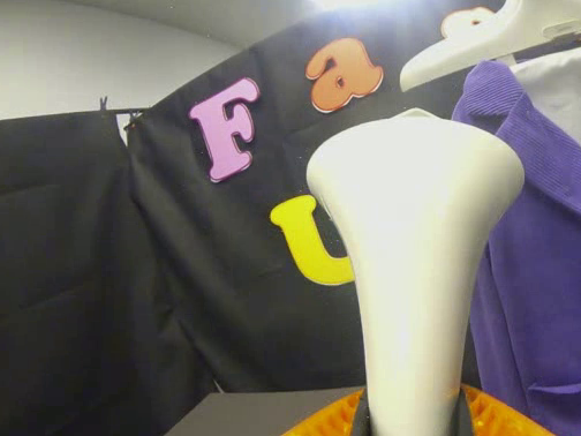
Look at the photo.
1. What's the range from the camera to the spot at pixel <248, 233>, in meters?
1.120 meters
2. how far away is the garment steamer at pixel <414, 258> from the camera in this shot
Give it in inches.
4.8 inches
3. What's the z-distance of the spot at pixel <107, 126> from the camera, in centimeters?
129.5 centimeters
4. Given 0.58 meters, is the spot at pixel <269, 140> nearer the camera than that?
no
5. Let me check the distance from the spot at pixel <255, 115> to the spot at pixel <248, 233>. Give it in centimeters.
39.8 centimeters
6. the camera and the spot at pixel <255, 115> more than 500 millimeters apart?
yes
